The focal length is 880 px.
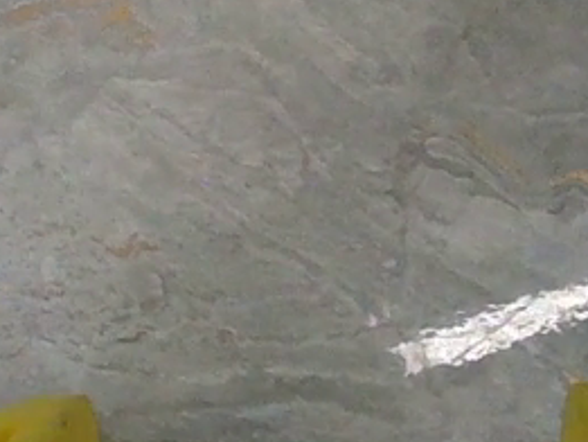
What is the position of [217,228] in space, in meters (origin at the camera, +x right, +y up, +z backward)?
(-0.015, -0.001, -0.171)

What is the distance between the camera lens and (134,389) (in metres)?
0.198

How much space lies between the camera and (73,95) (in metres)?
0.172

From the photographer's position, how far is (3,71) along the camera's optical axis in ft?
0.582

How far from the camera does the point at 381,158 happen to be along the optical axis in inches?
5.89

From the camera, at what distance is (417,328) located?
16.1 centimetres

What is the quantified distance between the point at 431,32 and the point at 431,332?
0.179 ft

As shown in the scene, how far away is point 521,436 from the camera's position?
0.528ft

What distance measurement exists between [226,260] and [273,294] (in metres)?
0.011

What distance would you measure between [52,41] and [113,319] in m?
0.060

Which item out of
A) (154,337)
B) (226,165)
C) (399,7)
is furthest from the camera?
(154,337)

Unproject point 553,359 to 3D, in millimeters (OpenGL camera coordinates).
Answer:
(44, -23, -152)

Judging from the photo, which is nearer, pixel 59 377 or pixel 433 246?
pixel 433 246

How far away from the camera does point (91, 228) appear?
0.606ft

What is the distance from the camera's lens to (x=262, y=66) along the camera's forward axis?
15.2 centimetres

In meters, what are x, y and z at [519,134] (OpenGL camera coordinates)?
(0.036, 0.014, -0.138)

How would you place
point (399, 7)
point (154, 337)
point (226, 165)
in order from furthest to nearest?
point (154, 337) > point (226, 165) > point (399, 7)

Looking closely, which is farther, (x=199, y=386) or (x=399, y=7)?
(x=199, y=386)

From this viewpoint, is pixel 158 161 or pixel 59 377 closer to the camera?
pixel 158 161

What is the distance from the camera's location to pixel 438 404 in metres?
0.166

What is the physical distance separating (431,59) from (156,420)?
105 millimetres

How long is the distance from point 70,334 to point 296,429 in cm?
5.5
